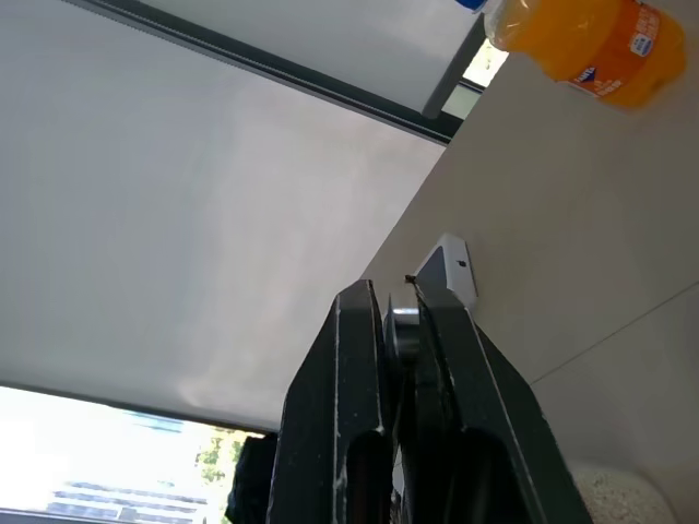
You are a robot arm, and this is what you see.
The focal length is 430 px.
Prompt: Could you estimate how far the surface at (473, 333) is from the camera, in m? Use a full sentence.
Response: The surface at (473, 333) is at a depth of 0.072 metres.

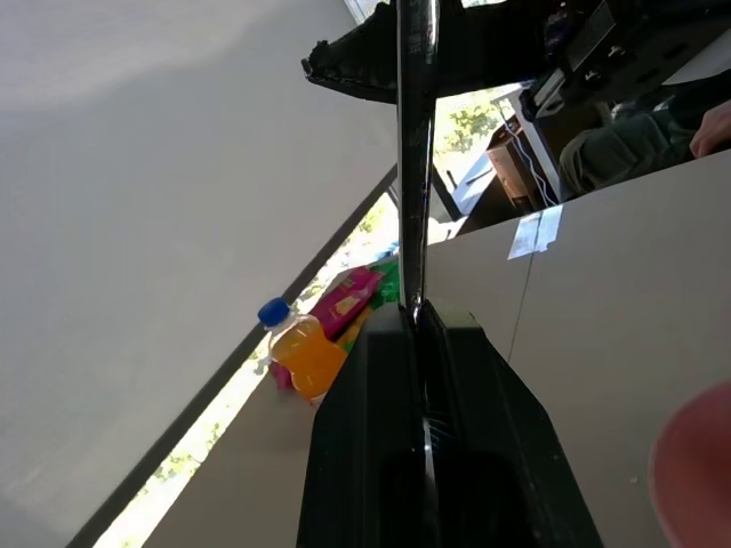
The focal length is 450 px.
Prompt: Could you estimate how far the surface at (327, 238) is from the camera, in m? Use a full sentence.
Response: The surface at (327, 238) is at a depth of 1.124 metres.

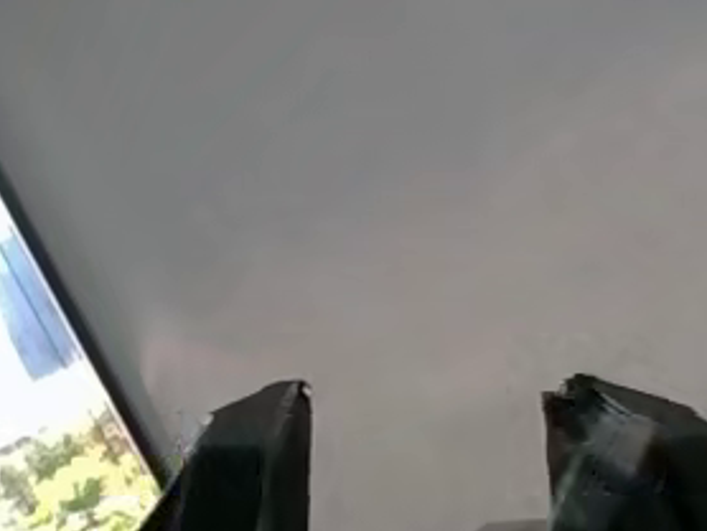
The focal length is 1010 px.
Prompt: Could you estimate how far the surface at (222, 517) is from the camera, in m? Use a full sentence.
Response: The surface at (222, 517) is at a depth of 0.069 metres.

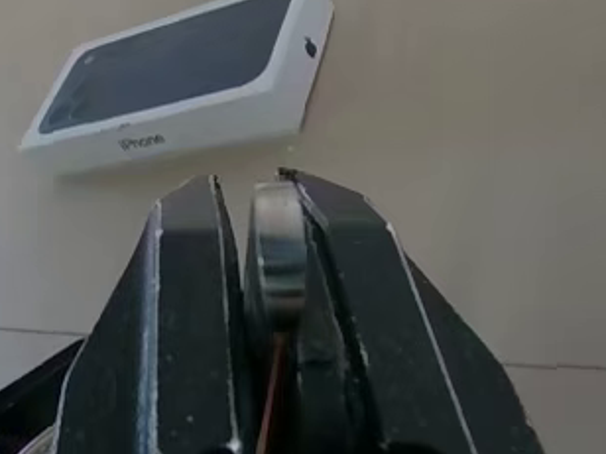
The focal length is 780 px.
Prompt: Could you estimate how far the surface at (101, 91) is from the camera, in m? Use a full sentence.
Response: The surface at (101, 91) is at a depth of 0.422 metres.

